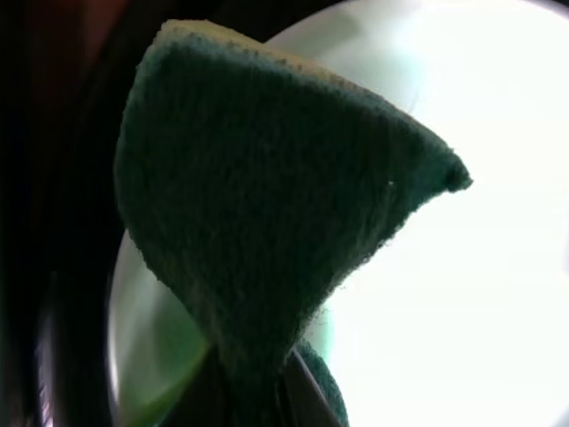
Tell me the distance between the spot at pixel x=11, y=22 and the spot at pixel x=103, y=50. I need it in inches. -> Approximately 1.0 in
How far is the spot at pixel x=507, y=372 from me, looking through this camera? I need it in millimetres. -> Approximately 165 mm
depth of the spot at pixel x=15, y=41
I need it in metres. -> Approximately 0.111 m
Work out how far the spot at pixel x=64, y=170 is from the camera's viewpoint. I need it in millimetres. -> Approximately 116 mm
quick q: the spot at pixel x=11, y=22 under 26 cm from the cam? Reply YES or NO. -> YES
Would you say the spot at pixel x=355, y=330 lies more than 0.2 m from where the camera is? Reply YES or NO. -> NO
